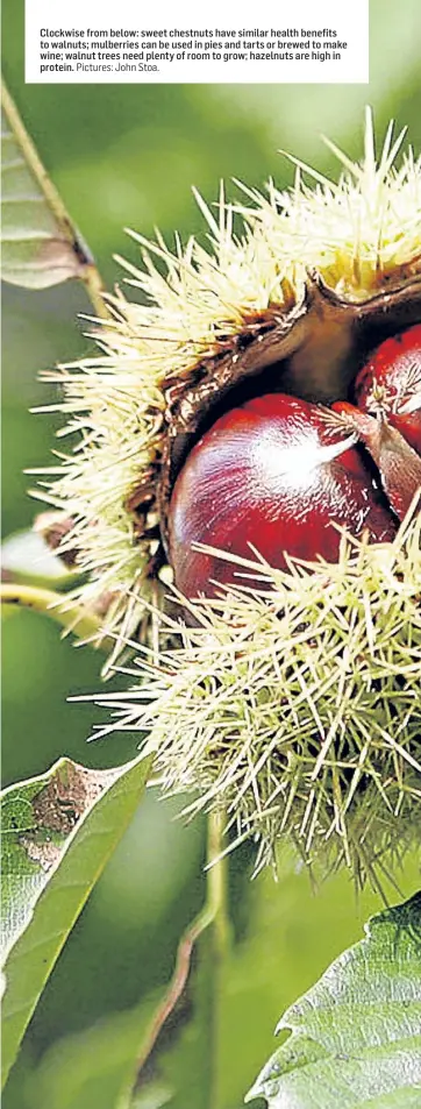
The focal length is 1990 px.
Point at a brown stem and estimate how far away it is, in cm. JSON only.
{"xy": [192, 938], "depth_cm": 28.9}
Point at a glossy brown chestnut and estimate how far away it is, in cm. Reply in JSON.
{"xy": [271, 491], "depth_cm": 24.1}
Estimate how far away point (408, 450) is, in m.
0.235
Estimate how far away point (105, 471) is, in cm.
26.0
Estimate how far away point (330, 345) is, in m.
0.259
